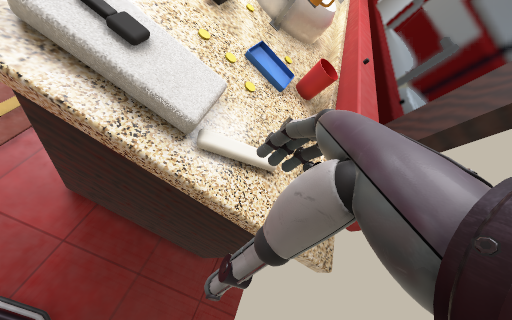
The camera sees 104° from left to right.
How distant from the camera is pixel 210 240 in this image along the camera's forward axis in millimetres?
807

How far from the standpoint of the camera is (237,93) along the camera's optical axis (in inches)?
23.41

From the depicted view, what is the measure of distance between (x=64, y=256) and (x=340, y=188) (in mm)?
1254

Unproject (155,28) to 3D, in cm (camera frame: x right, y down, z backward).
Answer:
(-22.4, -29.3, -44.5)

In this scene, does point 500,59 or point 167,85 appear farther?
point 500,59

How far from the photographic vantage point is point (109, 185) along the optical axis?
0.697 metres

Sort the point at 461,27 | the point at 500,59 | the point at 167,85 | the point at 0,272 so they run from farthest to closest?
the point at 0,272 > the point at 461,27 > the point at 500,59 > the point at 167,85

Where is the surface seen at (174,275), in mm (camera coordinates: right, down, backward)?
(-438, 621, -1074)

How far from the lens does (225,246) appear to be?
2.624 feet

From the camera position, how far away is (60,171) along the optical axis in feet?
2.529

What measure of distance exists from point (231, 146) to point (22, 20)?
1.419 ft

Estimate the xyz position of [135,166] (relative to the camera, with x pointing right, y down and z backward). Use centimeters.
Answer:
(-30.3, 1.6, -50.2)

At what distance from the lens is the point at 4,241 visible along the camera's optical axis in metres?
0.802

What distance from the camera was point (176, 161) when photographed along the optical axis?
411 mm

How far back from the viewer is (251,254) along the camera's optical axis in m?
0.113

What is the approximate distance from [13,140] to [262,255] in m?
1.409

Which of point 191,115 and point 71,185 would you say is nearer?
point 191,115

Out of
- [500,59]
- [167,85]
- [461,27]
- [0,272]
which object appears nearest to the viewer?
[167,85]

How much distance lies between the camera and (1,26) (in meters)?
0.334

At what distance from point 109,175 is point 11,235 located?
0.639 meters

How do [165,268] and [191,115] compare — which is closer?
[191,115]

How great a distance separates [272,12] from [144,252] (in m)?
1.330

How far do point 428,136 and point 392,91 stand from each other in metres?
0.356
